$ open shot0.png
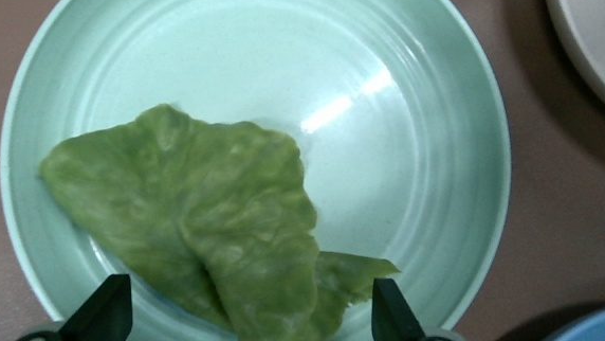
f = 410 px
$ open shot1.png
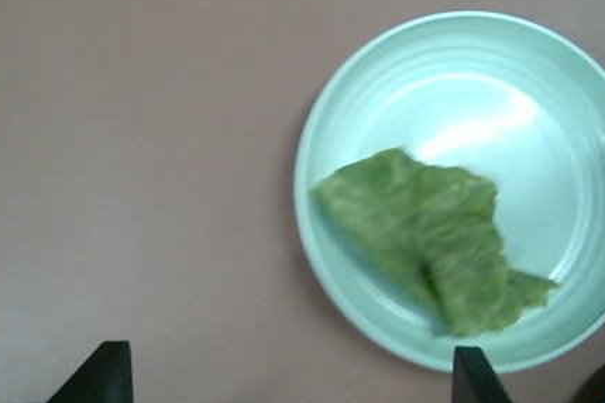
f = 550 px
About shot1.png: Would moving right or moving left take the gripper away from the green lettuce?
left

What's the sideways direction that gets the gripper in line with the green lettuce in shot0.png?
left

